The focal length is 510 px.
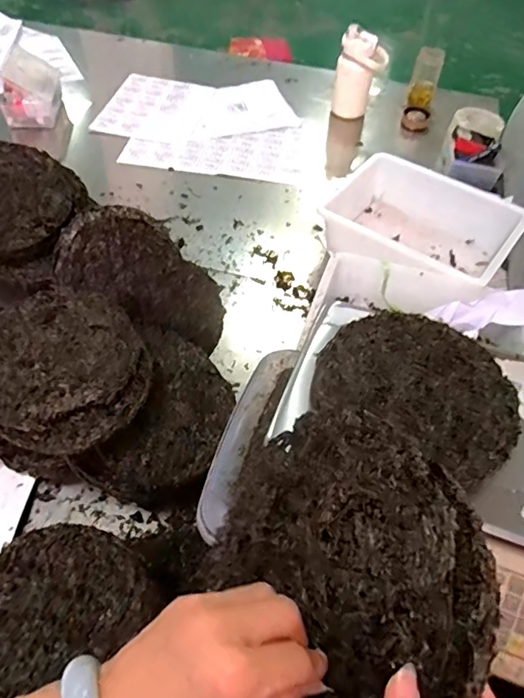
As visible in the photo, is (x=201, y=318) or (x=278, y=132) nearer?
(x=201, y=318)

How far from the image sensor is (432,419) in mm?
504

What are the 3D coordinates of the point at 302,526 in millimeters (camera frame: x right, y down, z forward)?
(27, 119, 344)

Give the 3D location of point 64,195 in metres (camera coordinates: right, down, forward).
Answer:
(-0.347, -0.270, 0.904)

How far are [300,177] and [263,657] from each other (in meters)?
1.231

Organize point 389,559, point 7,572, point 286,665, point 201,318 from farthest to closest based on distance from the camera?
point 201,318 > point 7,572 > point 389,559 > point 286,665

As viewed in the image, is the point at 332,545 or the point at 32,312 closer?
the point at 332,545

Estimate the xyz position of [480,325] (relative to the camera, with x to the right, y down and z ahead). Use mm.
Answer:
(396, -43, 932)

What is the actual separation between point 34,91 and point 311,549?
1446 millimetres

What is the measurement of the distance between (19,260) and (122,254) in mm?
176

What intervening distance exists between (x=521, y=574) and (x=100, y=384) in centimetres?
50.1

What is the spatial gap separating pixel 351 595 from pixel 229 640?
0.305 ft

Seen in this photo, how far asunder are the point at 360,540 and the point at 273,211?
100.5 centimetres

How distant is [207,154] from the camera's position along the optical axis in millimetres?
1354

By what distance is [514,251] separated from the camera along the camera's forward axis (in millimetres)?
1035

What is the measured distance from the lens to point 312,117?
1.508 m

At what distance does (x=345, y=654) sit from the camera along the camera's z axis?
28.9 cm

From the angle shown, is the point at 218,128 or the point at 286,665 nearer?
the point at 286,665

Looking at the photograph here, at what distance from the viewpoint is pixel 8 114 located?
1.364m

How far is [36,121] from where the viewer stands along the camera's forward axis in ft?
4.568

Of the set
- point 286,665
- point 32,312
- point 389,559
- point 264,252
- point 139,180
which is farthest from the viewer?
point 139,180

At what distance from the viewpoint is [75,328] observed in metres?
0.682

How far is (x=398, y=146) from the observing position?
1.546m
